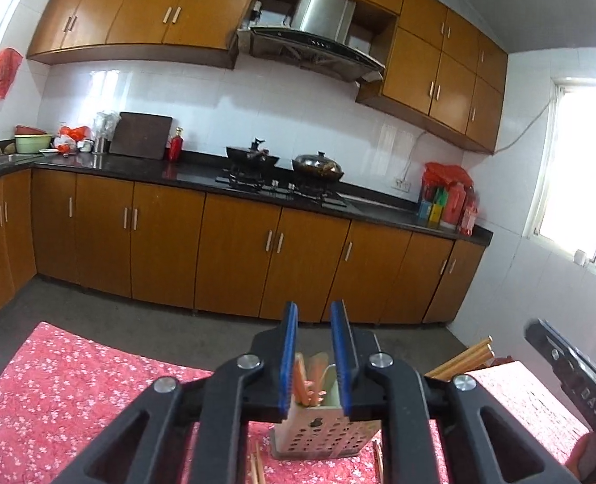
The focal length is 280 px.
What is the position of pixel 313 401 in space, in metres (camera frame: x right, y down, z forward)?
(0.014, 0.156, 0.236)

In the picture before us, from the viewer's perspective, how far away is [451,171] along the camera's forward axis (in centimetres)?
190.3

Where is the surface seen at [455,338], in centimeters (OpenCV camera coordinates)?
(126.3, 78.1, 185.5)

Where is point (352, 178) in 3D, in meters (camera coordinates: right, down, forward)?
(0.398, -0.468, 1.953)

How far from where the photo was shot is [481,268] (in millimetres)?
1757

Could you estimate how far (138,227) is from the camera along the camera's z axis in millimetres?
1233

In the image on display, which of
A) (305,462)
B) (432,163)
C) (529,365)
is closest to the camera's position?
(305,462)

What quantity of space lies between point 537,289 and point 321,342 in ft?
4.817

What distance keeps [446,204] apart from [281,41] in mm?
1591

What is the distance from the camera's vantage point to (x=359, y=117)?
1812mm

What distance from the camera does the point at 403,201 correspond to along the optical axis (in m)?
2.072

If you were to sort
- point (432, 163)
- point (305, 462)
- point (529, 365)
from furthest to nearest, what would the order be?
1. point (432, 163)
2. point (529, 365)
3. point (305, 462)

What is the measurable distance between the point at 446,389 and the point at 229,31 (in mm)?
1670

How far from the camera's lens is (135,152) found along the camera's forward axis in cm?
152.3

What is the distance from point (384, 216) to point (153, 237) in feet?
4.237

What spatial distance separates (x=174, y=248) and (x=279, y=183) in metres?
0.673

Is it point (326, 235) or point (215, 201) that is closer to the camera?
point (215, 201)

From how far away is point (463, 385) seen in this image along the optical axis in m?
0.060

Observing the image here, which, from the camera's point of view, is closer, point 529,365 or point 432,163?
point 529,365

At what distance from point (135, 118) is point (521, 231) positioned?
2737 millimetres

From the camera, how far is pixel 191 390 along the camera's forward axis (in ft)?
0.227

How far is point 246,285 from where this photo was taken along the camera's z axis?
4.807 feet

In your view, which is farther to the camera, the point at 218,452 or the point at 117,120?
the point at 117,120
